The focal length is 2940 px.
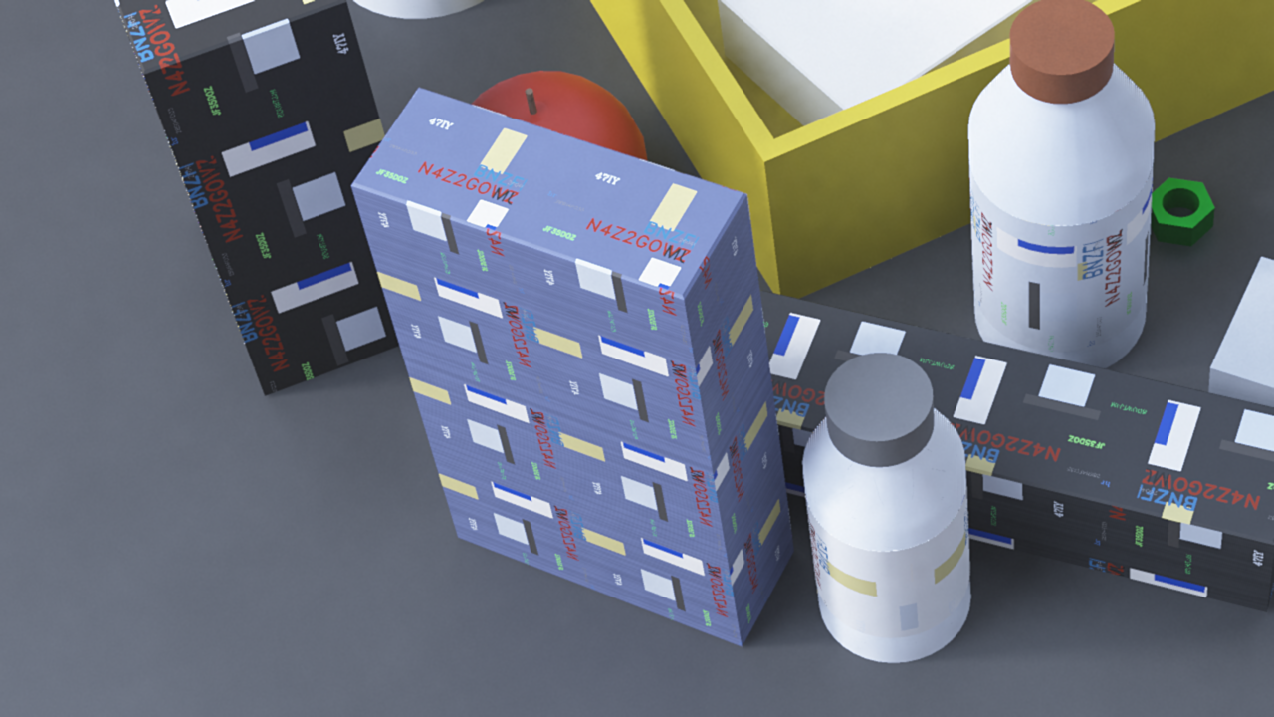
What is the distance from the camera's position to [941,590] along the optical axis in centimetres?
86.2

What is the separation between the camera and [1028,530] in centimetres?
89.3

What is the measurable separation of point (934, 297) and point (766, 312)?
7.3 centimetres

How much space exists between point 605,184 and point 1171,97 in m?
0.277

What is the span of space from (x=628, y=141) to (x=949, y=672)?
0.204 m

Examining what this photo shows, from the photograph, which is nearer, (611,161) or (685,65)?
(611,161)

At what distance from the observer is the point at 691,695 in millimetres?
889

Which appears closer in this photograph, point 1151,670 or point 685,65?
point 1151,670

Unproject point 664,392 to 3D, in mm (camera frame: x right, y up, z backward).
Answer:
(7, -9, -795)

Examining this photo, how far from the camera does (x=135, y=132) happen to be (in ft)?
3.434

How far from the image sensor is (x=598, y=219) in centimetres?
77.0

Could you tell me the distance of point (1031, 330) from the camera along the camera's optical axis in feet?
3.027

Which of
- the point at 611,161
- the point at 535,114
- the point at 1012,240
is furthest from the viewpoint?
the point at 535,114

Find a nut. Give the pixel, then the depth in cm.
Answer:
(1183, 198), 97.1 cm

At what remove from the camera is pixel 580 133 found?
3.102 ft

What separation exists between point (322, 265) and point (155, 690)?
5.63 inches

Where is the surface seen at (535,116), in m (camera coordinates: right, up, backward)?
(-0.033, 0.078, -0.948)

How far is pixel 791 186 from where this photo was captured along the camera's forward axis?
925mm
